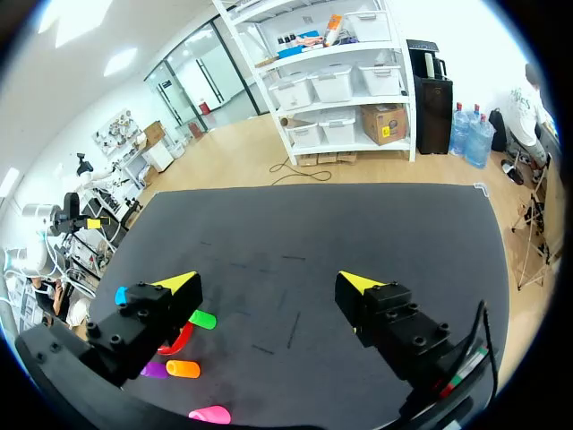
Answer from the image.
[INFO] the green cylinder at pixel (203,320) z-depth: 25 cm
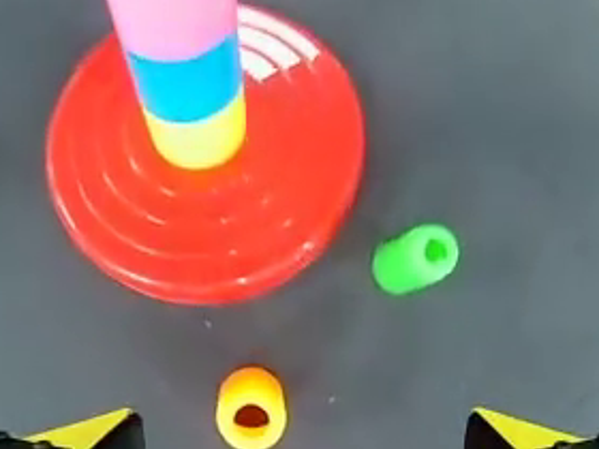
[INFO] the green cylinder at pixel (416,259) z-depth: 18 cm
